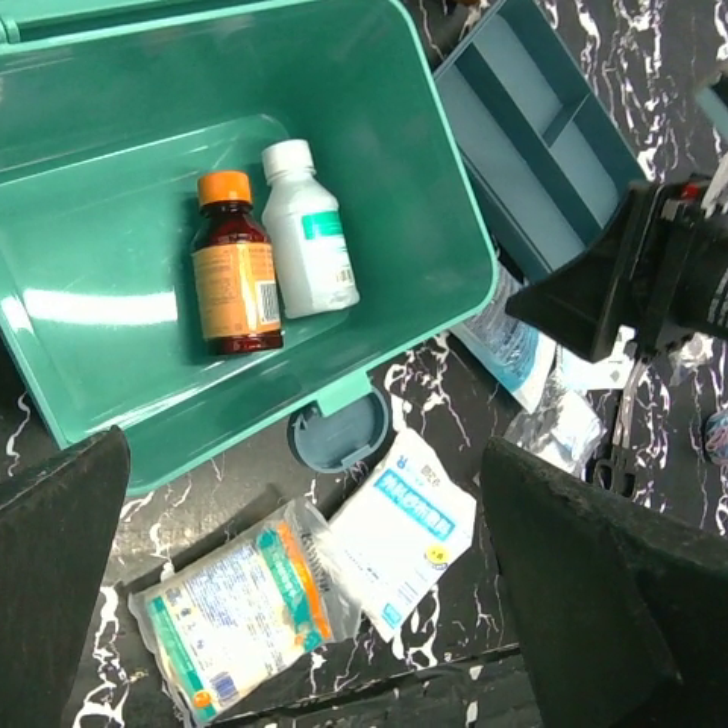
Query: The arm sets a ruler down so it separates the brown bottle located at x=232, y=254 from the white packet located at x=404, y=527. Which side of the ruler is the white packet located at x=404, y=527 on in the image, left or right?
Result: right
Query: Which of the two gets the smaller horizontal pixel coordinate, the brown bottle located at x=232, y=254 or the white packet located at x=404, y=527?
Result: the brown bottle
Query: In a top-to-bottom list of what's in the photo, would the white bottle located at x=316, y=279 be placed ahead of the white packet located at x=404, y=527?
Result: yes
